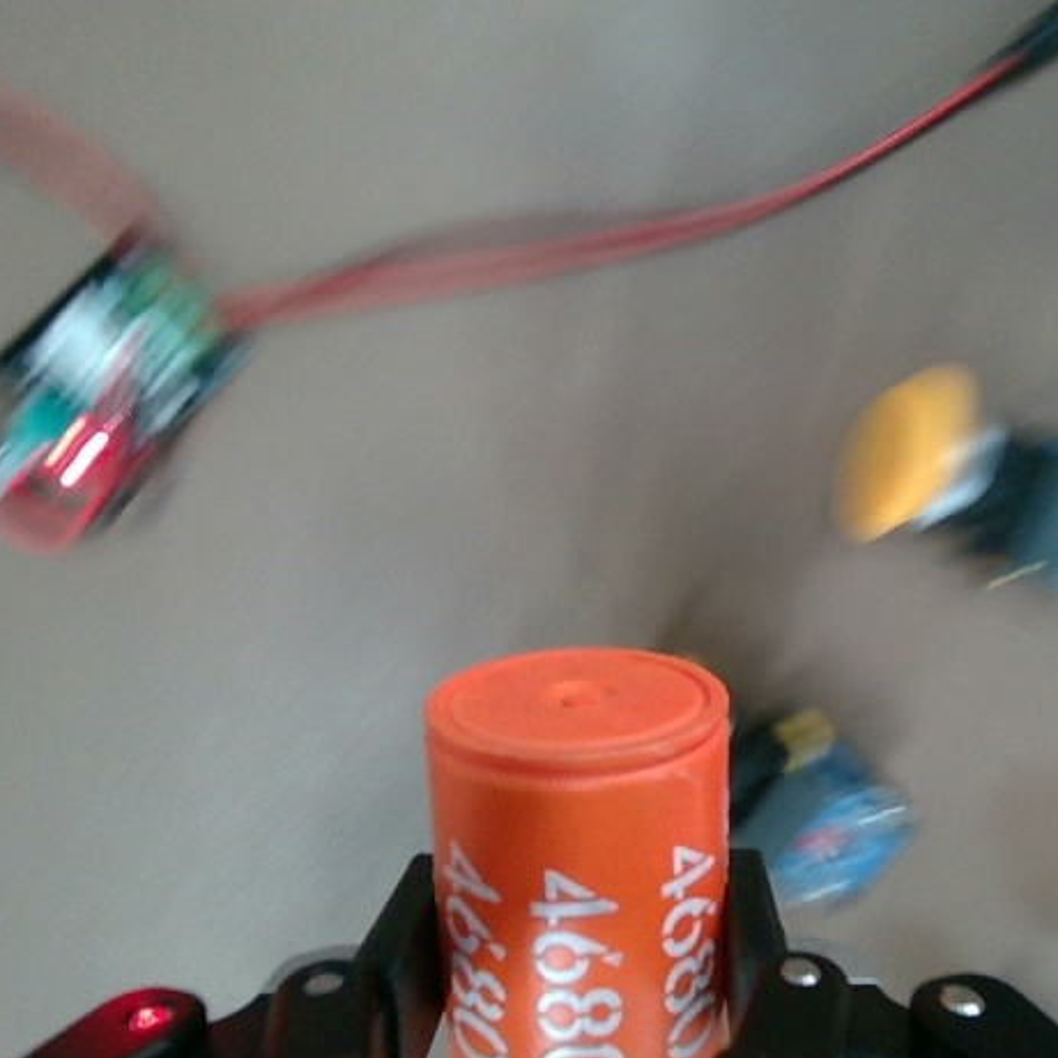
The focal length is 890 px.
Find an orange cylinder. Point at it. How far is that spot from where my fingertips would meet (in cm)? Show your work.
Where the fingertips would meet: pixel (588, 899), depth ≈ 16.4 cm
Orange cylinder: pixel (578, 760), depth ≈ 11.7 cm
Ahead = object depth - fingertip depth = 11.7 - 16.4 = -4.7 cm
Right of the fingertips ≈ 0.2 cm
Down from the fingertips ≈ -3.6 cm
Total distance = √(ahead² + right² + down²) = √((-4.7)² + 0.2² + (-3.6)²) = 5.9 cm
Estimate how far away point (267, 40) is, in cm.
19.4
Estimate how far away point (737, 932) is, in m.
0.129
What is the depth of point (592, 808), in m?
0.117
